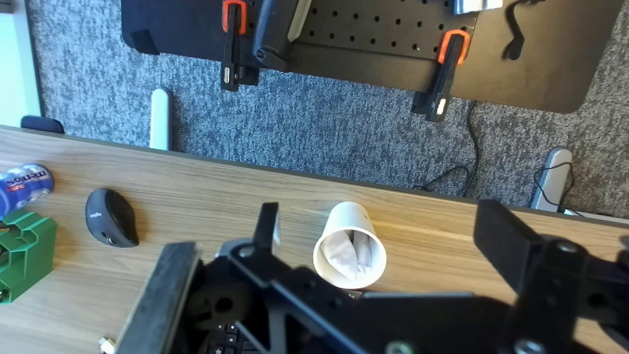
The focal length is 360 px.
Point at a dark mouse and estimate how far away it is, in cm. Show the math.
Position in the image: (110, 215)
Edges: (105, 188), (114, 246)
Span in the image = sqrt((114 - 105)^2 + (246 - 188)^2) = 59 px
Physical span ≈ 9.2 cm
Depth = focal length * physical span / span in the image = 360 * 9.2 / 59 = 56.1 cm
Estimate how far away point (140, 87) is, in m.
1.27
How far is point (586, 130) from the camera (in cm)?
114.7
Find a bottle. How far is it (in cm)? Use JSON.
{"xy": [27, 182], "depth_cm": 53.6}
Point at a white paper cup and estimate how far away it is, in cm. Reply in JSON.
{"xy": [348, 218], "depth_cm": 47.2}
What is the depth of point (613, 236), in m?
0.51
